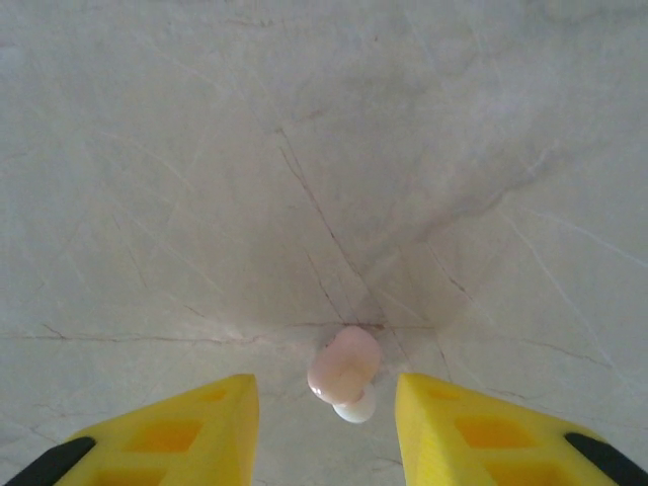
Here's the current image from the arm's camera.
In the actual world, the spot at pixel <83, 438> is how far from the spot at pixel <586, 374>?
119 millimetres or so.
Compare the depth of the spot at pixel <407, 164> and the spot at pixel <446, 441>. Which is farther?
That would be the spot at pixel <407, 164>.
Give me the depth of the spot at pixel <413, 454>.
78 millimetres or so.
Determine whether the spot at pixel <83, 438> or the spot at pixel <285, 195> is closer to the camera.
It looks like the spot at pixel <83, 438> is nearer.
In three-dimensional space, how far apart are the spot at pixel <184, 348> and the spot at pixel <413, 454>?
I get 71 millimetres.
what is distance between the spot at pixel <285, 195> and the spot at pixel <407, 164>
About 31 millimetres, straight-line.
